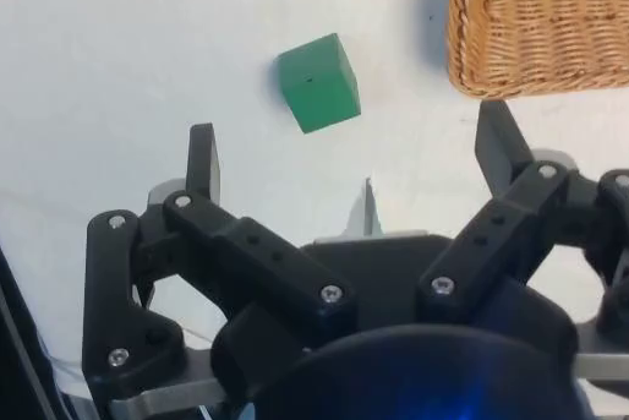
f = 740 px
Input: More than 3 inches wide: is that true of the green cube at pixel (318, 83)? Reply YES or NO.
Output: NO
Input: What's the depth of the green cube at pixel (318, 83) in this frame?
Output: Approximately 22 inches
